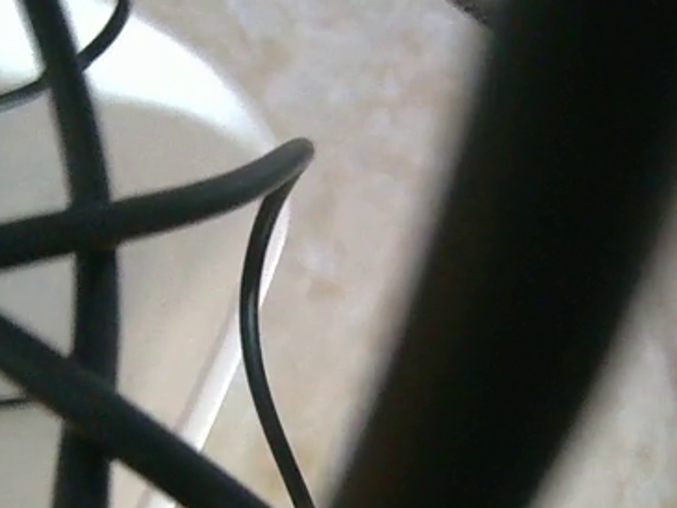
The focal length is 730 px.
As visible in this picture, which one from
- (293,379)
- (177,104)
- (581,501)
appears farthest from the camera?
(581,501)

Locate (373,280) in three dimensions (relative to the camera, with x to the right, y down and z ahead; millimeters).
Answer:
(14, 10, 276)

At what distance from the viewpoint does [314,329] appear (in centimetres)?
25.4

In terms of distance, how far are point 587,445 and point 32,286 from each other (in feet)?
0.697

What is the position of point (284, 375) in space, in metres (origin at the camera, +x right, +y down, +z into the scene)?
(-0.018, 0.040, 0.240)

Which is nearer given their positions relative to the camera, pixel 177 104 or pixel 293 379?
pixel 177 104

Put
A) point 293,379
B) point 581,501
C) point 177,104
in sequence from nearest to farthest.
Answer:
point 177,104 < point 293,379 < point 581,501

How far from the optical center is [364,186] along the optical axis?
29.8 cm

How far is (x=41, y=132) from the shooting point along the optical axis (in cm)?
23.7

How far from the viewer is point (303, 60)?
31.8 centimetres

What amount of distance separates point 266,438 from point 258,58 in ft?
0.528

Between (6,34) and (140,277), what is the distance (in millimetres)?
77

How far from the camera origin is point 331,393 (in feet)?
0.801

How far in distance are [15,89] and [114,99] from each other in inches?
1.29

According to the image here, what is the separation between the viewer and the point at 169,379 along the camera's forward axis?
188 millimetres

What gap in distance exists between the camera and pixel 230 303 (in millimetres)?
174

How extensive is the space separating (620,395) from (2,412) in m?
0.240

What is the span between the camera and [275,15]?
324mm

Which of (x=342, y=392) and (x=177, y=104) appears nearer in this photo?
(x=177, y=104)

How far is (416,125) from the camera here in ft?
1.085

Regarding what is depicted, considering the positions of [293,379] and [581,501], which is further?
[581,501]

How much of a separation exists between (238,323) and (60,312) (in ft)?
0.248

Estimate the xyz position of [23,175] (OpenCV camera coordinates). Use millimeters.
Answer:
(-97, -24, 229)
